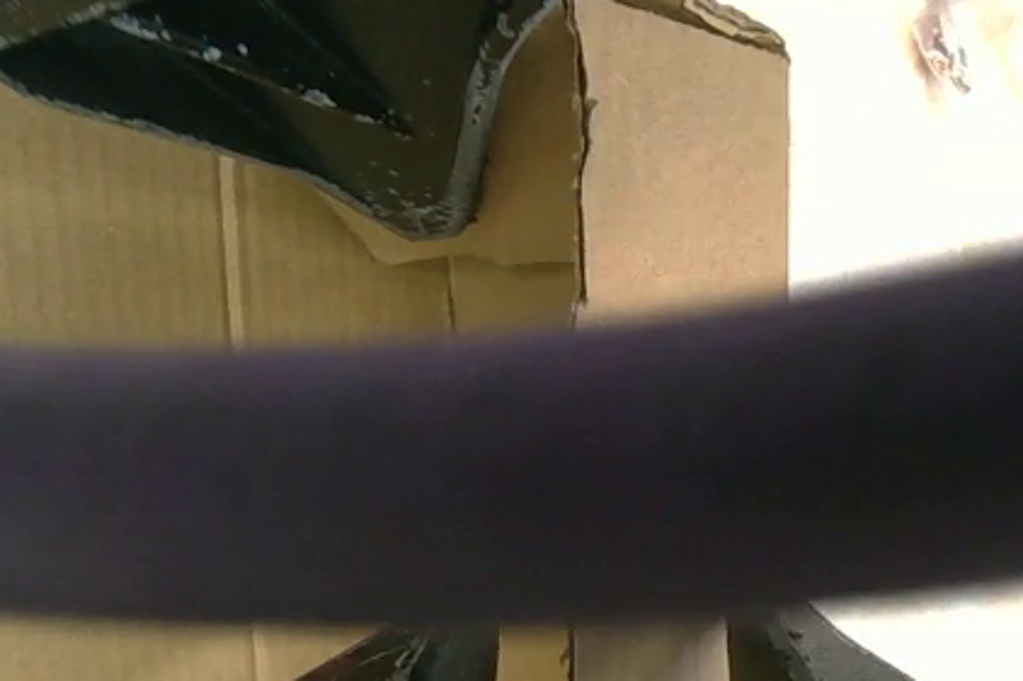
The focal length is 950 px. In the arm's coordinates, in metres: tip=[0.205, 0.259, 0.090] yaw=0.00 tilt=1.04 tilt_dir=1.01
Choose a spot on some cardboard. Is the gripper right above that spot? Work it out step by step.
Cardboard: at (25, 224)
Where the gripper would land: (372, 520)
Gap right in the picture ≈ -0.065 m
Gap up in the picture ≈ 0.056 m
Picture right, in the arm's axes = (cos(yaw), sin(yaw)) = (cos(0.00), sin(0.00)) = (1.000, 0.000)
Picture up, in the arm's axes = (-sin(yaw), cos(yaw)) = (0.000, 1.000)
Move = gap right × picture right + gap up × picture up = -0.065 × (1.000, 0.000) + 0.056 × (0.000, 1.000) = (-0.065, 0.056) m
Goal = tip + move = (0.205, 0.259) + (-0.065, 0.056) = (0.140, 0.315) m
Length of the move = √((-0.065)² + 0.056²) = 0.086 m
Lined up (within 0.02 m)? 0.086 ≥ 0.02, so no
